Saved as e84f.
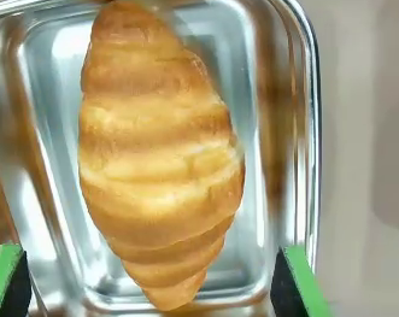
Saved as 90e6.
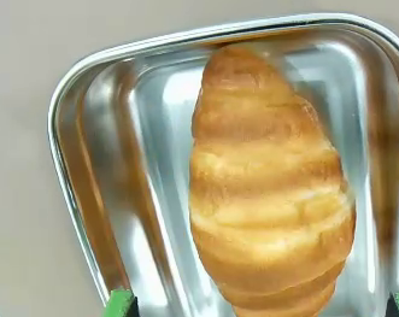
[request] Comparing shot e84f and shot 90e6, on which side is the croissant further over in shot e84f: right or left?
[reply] left
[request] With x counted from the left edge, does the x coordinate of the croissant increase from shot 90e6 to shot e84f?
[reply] no
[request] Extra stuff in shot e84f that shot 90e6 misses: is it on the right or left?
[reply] right
